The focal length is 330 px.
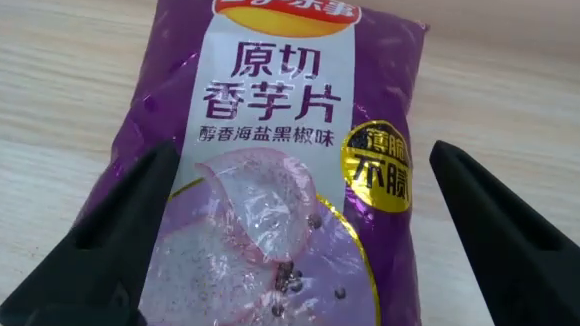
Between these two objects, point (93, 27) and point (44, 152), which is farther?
point (93, 27)

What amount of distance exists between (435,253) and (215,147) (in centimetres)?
13.2

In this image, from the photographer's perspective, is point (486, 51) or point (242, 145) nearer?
point (242, 145)

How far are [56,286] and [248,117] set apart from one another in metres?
0.076

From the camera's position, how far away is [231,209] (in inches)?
4.25

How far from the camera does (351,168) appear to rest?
0.377 feet

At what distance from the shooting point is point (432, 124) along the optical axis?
213 mm

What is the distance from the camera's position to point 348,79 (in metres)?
0.127

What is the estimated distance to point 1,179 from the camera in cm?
18.1

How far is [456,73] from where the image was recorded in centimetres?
23.5

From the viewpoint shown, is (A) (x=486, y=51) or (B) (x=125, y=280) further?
(A) (x=486, y=51)

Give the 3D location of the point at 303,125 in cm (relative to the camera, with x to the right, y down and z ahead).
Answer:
(0.5, -1.3, 11.8)

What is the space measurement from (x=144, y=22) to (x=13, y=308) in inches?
9.31

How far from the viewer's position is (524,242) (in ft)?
0.251

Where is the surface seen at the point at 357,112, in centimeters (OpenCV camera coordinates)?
(2.5, -1.9, 12.2)

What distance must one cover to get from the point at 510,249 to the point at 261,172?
0.073 meters

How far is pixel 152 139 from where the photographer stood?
118 millimetres
